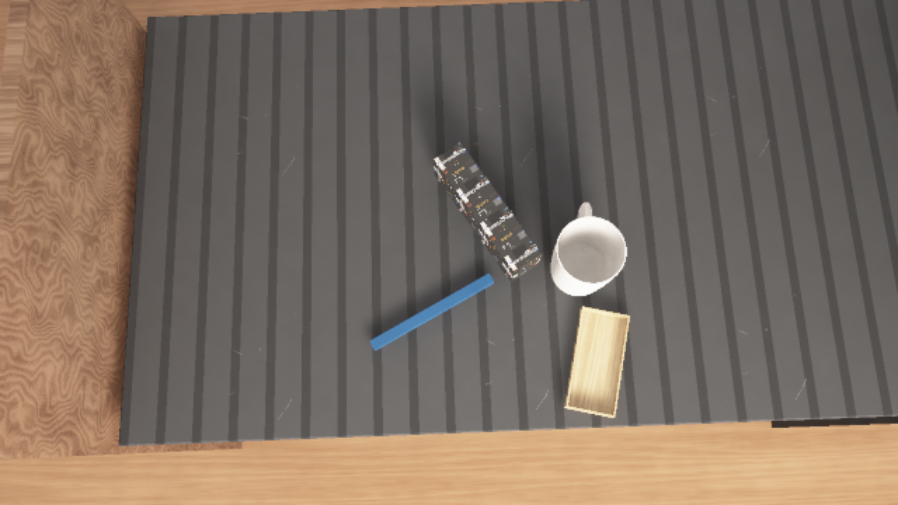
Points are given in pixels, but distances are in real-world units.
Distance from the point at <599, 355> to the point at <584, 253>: 0.139m
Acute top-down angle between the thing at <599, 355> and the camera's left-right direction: 79°
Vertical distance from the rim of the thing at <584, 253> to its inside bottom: 0.102m
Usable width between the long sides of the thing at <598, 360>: 0.058m
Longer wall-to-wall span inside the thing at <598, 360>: 0.128m
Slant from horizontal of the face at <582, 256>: 0°
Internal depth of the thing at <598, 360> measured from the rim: 0.015m
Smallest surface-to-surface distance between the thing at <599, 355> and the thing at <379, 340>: 0.120m
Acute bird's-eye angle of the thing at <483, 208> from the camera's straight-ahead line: 32°
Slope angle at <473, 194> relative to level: 0°
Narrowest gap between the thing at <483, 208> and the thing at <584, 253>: 0.014m
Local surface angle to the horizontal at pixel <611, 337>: 0°
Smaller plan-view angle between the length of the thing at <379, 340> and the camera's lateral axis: 30°
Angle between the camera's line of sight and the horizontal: 76°
